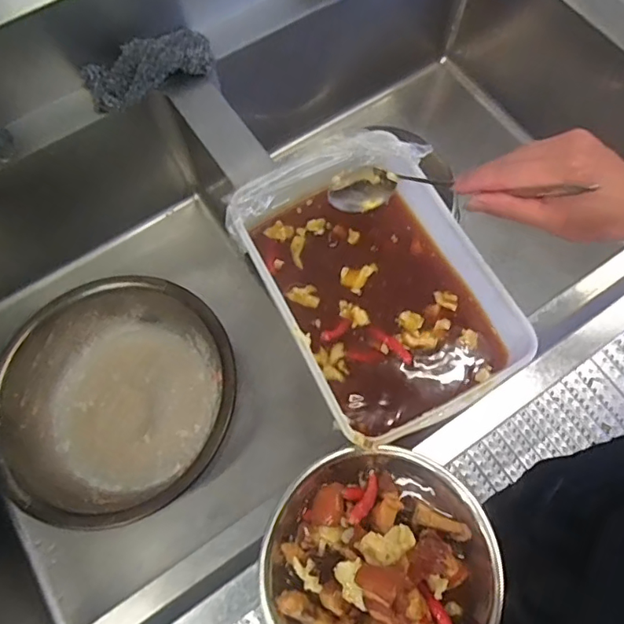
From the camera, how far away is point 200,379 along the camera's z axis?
2.618 feet

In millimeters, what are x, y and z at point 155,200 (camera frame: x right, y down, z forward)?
(-282, -200, 927)

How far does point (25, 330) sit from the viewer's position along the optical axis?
0.710 meters

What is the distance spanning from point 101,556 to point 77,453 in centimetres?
15.0

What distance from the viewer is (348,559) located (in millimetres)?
392

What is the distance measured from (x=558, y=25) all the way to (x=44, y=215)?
85.6 centimetres

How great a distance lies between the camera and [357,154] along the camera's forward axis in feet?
1.765

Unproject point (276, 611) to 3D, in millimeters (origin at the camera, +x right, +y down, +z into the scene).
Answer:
(-28, 236, 408)

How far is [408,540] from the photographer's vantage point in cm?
41.2

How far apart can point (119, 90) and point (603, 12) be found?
67.7cm

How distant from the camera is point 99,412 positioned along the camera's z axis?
0.786m

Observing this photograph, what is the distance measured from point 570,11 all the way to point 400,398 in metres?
0.642

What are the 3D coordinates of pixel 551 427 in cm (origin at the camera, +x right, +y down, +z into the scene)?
(61.9, 29.8, 133.5)

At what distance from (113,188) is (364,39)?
0.528 metres

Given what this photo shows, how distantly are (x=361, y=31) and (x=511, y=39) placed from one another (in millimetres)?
258

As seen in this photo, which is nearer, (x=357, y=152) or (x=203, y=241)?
(x=357, y=152)

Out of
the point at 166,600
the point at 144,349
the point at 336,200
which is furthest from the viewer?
the point at 144,349

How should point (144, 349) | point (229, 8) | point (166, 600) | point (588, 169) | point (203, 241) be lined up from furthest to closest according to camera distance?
1. point (203, 241)
2. point (144, 349)
3. point (229, 8)
4. point (166, 600)
5. point (588, 169)

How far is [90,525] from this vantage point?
2.077 ft

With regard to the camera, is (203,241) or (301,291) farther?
(203,241)

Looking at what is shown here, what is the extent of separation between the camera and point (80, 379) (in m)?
0.799

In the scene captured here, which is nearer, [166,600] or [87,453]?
[166,600]

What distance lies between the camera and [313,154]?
53.6cm
